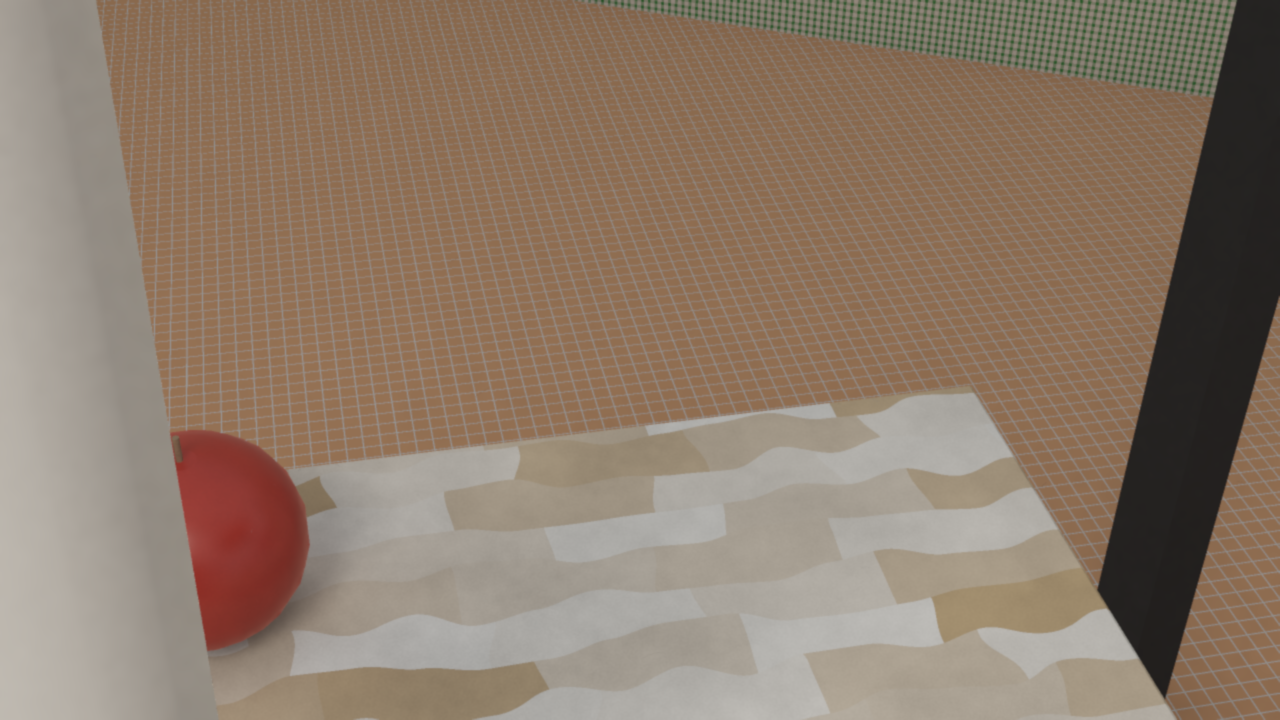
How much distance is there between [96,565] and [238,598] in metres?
0.36

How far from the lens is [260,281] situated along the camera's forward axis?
7.180 feet

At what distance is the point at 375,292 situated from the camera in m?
2.17

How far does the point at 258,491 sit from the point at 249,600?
0.125 ft

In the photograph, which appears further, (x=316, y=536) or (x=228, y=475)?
(x=316, y=536)

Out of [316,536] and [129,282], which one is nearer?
[129,282]

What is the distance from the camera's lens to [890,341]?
82.67 inches

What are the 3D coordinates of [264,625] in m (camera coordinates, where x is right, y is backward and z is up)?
(-0.135, -0.611, -0.096)

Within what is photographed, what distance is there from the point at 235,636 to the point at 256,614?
0.46 inches

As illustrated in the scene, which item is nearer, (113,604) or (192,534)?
(113,604)

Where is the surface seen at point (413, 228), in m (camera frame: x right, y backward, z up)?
(-0.307, -2.299, 0.178)

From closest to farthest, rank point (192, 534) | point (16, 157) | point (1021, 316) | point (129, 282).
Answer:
point (16, 157)
point (129, 282)
point (192, 534)
point (1021, 316)

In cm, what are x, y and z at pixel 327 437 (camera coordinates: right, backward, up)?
(-35.6, -193.1, -8.8)

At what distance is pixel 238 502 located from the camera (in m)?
0.59

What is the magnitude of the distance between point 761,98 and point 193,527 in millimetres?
2121

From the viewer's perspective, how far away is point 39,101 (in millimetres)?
204

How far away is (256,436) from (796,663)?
1.40m

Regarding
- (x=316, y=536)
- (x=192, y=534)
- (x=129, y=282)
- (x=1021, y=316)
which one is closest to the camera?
(x=129, y=282)

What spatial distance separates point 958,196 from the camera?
94.02 inches

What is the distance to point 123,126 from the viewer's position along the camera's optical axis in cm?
252.0

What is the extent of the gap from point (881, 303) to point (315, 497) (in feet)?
5.06

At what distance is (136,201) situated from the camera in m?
2.35

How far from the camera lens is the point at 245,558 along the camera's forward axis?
1.924 ft
